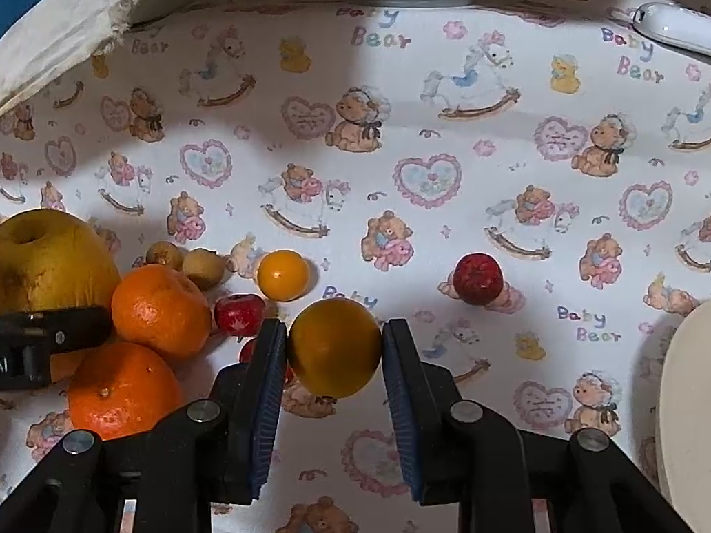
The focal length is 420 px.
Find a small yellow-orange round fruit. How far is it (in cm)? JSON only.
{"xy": [334, 348], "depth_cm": 11.2}
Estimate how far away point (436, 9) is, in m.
0.180
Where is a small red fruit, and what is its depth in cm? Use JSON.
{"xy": [238, 313], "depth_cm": 19.4}
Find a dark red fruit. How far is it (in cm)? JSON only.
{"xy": [479, 277], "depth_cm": 20.8}
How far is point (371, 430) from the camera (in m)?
0.160
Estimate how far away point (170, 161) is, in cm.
25.2
